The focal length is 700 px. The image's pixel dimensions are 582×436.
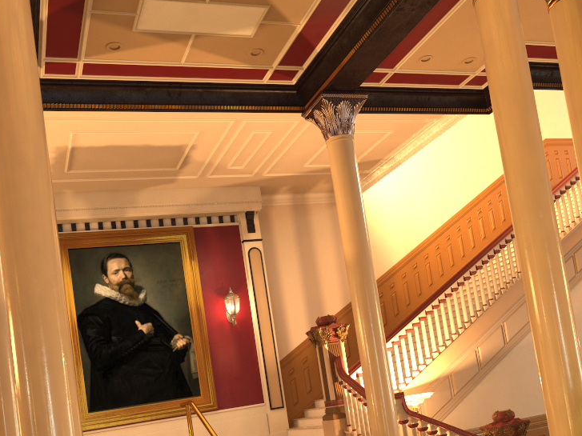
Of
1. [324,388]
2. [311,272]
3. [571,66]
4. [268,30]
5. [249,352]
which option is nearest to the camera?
[571,66]

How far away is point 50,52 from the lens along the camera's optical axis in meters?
7.78

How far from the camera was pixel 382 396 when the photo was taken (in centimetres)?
822

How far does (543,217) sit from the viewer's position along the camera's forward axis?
572 cm

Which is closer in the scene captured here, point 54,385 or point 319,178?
point 54,385

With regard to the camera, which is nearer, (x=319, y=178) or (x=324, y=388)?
(x=324, y=388)

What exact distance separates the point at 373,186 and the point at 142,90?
742cm

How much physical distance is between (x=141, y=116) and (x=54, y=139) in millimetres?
1321

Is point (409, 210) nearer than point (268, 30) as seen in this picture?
No

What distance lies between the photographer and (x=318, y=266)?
14188 millimetres

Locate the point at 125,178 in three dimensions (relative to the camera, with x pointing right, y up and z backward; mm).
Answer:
(-2778, 626, -12003)

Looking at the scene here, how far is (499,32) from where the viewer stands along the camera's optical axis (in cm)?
614

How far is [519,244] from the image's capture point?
229 inches

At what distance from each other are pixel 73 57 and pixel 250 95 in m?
2.24

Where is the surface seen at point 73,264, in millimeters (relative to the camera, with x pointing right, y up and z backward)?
(-3782, -817, -12256)

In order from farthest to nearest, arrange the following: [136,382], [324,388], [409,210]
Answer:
[409,210] > [136,382] > [324,388]

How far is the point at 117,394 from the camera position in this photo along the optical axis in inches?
466

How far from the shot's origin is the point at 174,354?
487 inches

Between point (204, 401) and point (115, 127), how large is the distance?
5.10 metres

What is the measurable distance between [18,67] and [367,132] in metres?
7.71

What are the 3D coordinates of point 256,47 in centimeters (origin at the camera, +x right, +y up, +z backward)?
(-41, 189, -836)

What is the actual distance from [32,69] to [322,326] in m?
5.86

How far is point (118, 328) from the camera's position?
40.0ft
